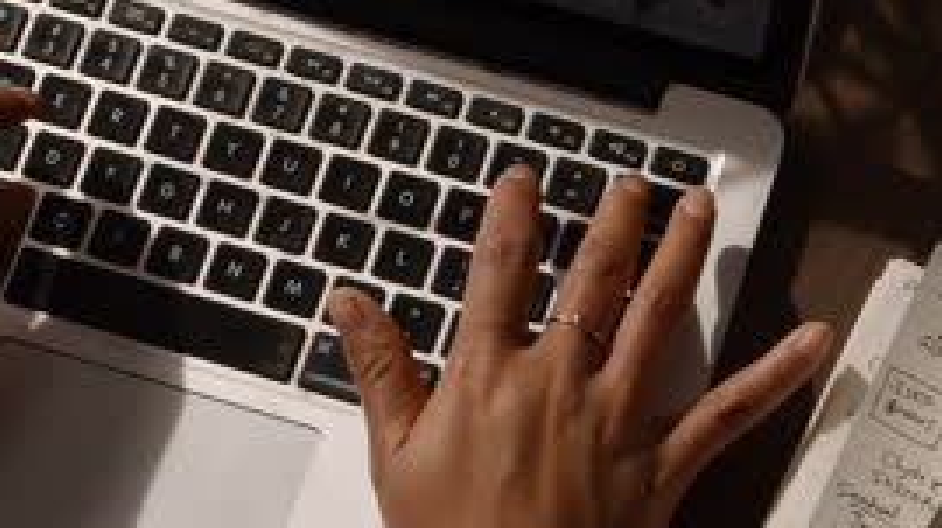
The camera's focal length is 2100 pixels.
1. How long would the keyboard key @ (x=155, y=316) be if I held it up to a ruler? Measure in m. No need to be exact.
The object referred to as the keyboard key @ (x=155, y=316) is roughly 0.09 m long.
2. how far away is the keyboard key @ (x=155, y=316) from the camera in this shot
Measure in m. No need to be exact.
From the viewpoint of this photo, the keyboard key @ (x=155, y=316) is 0.67 m away.
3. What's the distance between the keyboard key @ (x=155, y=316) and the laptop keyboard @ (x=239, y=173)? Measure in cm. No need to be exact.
The distance of the keyboard key @ (x=155, y=316) from the laptop keyboard @ (x=239, y=173) is about 5 cm.
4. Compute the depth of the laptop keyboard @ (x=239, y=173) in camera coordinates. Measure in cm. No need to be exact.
Measured from the camera, the laptop keyboard @ (x=239, y=173) is 67 cm away.
